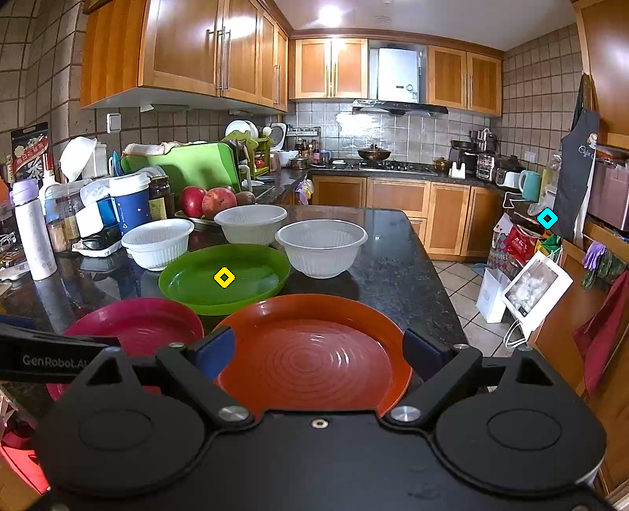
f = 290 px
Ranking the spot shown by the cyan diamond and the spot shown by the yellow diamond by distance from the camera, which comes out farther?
spot shown by the cyan diamond
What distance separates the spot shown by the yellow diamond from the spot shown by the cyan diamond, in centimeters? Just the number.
194.4
